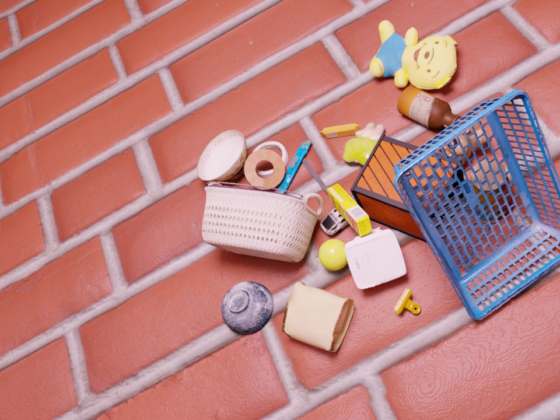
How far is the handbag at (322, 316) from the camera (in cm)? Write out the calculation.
Edges: (285, 307), (348, 327)
Actual span ≈ 13.0 cm
Apparent span = √((348 - 285)² + (327 - 307)²) = 66 px
Focal length ≈ 540 px
Depth = focal length × actual span / apparent span = 540 × 13.0 / 66 = 106.4 cm
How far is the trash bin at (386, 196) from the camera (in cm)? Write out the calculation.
Edges: (384, 134), (385, 225)
Actual span ≈ 18.6 cm
Apparent span = √((385 - 384)² + (225 - 134)²) = 91 px
Depth = focal length × actual span / apparent span = 540 × 18.6 / 91 = 110.4 cm
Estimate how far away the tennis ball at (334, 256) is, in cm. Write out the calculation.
Edges: (332, 238), (332, 271)
Actual span ≈ 6.8 cm
Apparent span = 271 - 238 = 33 px
Depth = focal length × actual span / apparent span = 540 × 6.8 / 33 = 111.3 cm
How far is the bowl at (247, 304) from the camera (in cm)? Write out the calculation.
Edges: (247, 281), (247, 335)
Actual span ≈ 11.3 cm
Apparent span = 335 - 281 = 54 px
Depth = focal length × actual span / apparent span = 540 × 11.3 / 54 = 113.0 cm
